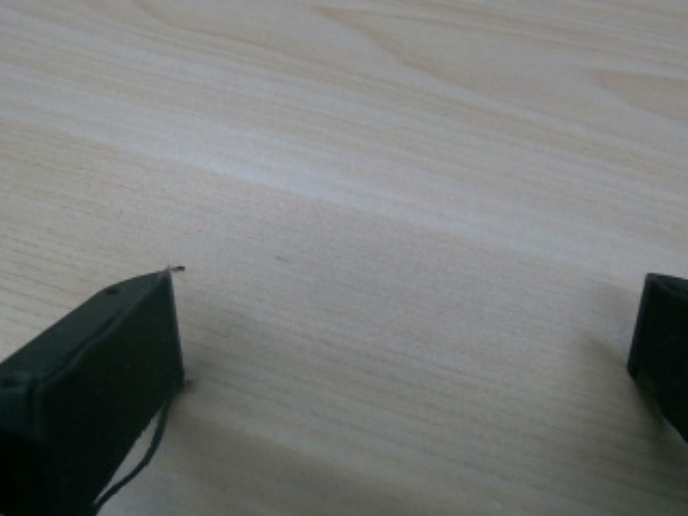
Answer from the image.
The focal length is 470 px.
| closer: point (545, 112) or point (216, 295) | point (216, 295) |
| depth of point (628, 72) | 157 millimetres |
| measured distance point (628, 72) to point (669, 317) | 115 millimetres |
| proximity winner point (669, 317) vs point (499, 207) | point (669, 317) |
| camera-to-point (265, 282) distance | 127 millimetres |
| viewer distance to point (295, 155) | 146 millimetres |
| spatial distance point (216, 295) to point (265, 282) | 13 millimetres |
